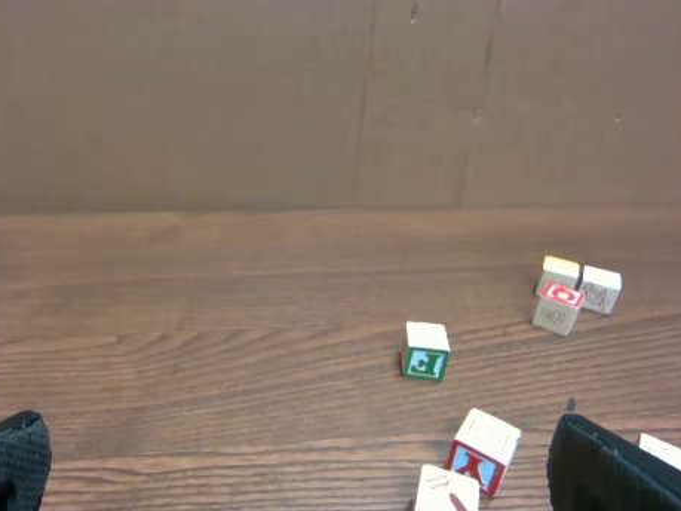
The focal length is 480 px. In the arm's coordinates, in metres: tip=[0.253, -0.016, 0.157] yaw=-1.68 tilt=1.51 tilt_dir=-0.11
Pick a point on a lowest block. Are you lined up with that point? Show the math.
Lowest block: at (445, 507)
Going straight down, the gripper lands: below the picture
Gap right in the picture ≈ 0.082 m
Gap up in the picture ≈ 0.080 m
Picture right, in the arm's axes = (cos(yaw), sin(yaw)) = (cos(-1.68), sin(-1.68)) = (-0.109, -0.994)
Picture up, in the arm's axes = (-sin(yaw), cos(yaw)) = (0.994, -0.109)
Move = gap right × picture right + gap up × picture up = 0.082 × (-0.109, -0.994) + 0.080 × (0.994, -0.109) = (0.071, -0.090) m
Goal = tip + move = (0.253, -0.016) + (0.071, -0.090) = (0.324, -0.106) m
Distance to move = √(0.071² + (-0.090)²) = 0.115 m
Lined up (within 0.02 m)? 0.115 ≥ 0.02, so no
